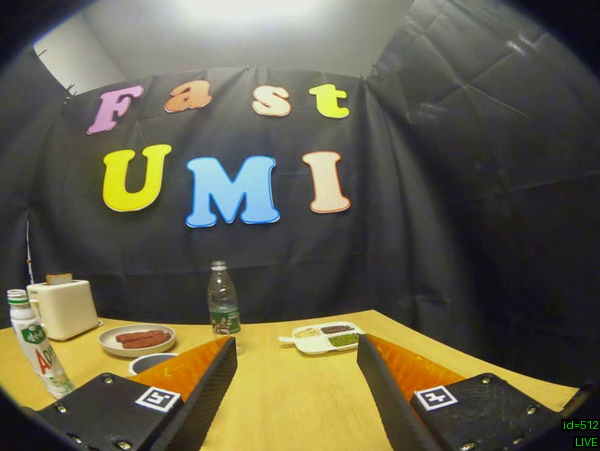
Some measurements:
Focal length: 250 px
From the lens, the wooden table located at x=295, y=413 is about 0.223 m away.
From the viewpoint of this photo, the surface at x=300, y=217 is 0.904 m away.
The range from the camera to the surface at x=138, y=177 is 0.823 m.
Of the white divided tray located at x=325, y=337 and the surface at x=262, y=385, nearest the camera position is the surface at x=262, y=385.
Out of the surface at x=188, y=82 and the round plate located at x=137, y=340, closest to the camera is the round plate located at x=137, y=340.
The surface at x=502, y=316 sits 0.514 m from the camera.
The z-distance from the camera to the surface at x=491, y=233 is 0.585 m.
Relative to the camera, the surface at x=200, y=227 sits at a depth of 0.842 m.
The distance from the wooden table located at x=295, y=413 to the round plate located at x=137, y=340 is 0.424 m.
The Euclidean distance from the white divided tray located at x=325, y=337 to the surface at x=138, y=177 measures 0.936 m.
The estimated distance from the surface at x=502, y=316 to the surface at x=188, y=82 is 1.699 m.
